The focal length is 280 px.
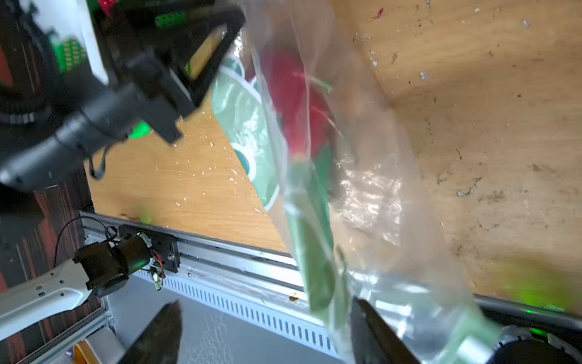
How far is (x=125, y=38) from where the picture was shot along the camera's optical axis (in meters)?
0.16

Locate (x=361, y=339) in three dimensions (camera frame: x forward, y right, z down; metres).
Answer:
(0.092, 0.021, 0.044)

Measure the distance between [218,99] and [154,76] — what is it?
5.5cm

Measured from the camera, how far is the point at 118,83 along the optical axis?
164 mm

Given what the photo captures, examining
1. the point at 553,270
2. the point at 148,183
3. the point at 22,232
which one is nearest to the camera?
the point at 22,232

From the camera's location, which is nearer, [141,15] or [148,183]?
[141,15]

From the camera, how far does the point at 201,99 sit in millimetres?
204

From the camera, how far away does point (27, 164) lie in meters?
0.17

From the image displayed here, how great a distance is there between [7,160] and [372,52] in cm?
31.8

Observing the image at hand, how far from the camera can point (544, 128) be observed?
0.25m

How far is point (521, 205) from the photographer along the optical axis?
0.884 feet

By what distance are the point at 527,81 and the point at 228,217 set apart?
1.235 ft

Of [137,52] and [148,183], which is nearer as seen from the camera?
[137,52]

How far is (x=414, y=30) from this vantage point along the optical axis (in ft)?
0.87

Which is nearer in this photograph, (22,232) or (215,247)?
(22,232)

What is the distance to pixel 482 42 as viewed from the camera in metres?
0.25

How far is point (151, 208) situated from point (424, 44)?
52.5cm

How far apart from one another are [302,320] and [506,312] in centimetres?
23.6

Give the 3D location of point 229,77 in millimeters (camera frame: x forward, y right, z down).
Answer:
(208, -48, -77)

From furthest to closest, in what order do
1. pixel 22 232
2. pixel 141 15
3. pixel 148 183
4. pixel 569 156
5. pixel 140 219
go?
pixel 140 219
pixel 148 183
pixel 569 156
pixel 22 232
pixel 141 15

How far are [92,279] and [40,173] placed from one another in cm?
35.6

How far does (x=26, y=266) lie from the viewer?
63.6cm

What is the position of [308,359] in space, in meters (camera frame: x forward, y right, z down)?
(0.439, 0.023, 0.242)
